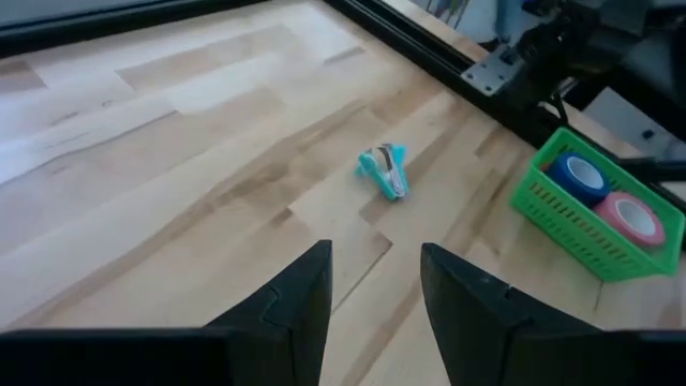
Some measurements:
Seen from the wrist camera, is moving the remover located at (385, 173) toward the blue tape roll located at (578, 176) a move to the right or to the left? Answer in JSON.
Answer: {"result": "right"}
which way does the remover located at (385, 173) need to move to get to the green basket located at (580, 232)? left or right? Answer in JSON.
Answer: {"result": "right"}
Take the remover located at (385, 173) as the reference point: in the frame, is the green basket located at (580, 232) up or down from it? Answer in JSON.
Answer: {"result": "down"}
